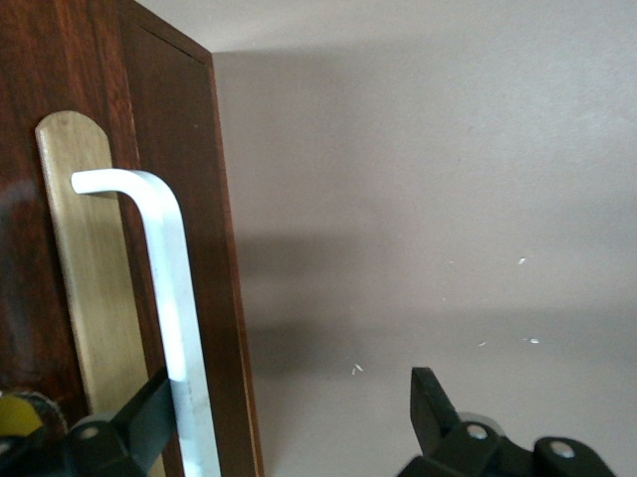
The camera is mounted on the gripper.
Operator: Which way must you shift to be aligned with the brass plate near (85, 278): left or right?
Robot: left
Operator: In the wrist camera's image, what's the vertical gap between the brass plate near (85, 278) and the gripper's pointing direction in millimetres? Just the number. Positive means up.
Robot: +52
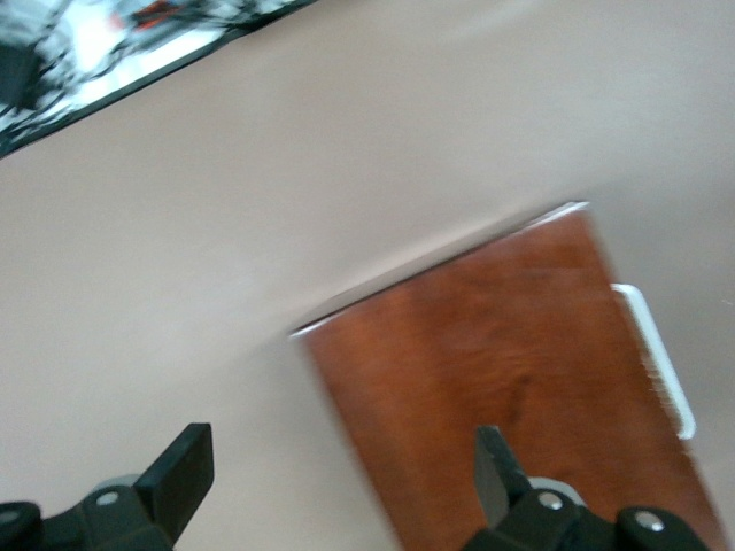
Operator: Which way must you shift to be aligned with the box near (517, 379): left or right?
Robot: right
